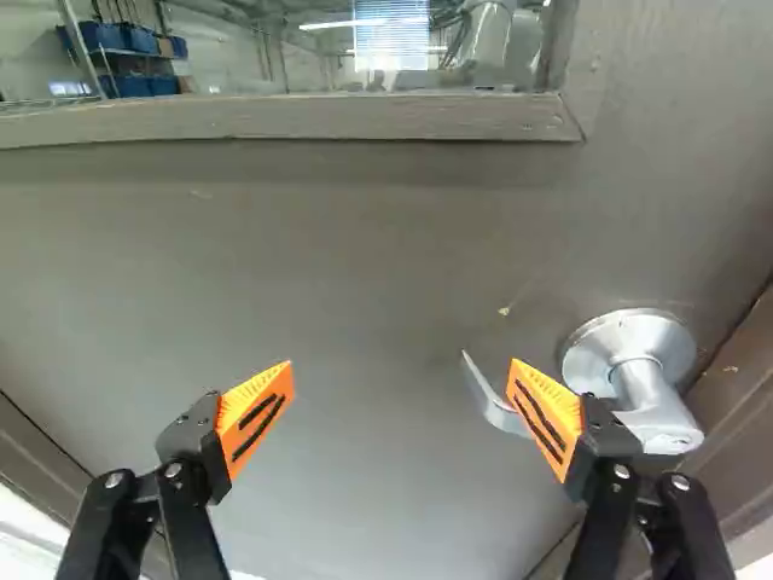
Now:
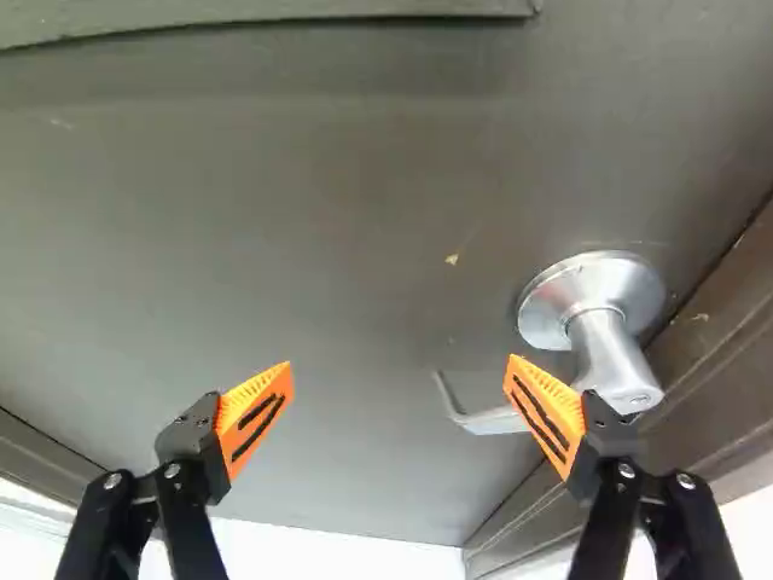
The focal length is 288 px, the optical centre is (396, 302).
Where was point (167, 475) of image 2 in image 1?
on the gripper
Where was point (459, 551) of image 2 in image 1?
out of view
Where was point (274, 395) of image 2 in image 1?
on the gripper
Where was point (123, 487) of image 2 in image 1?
on the gripper
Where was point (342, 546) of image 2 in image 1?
out of view
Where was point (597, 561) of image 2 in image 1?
on the gripper
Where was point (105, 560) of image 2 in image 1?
on the gripper
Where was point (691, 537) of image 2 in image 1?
on the gripper
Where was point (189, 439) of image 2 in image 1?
on the gripper
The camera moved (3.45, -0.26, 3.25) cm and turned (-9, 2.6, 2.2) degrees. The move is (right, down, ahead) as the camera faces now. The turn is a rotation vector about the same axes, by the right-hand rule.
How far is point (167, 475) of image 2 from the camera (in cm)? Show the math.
Same point in image 1: it moves with the camera, so can't triangulate
Depth by eye ≈ 9.9 cm
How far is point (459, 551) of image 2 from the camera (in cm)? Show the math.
Same point in image 1: out of view, so can't triangulate
Depth by eye ≈ 79.5 cm
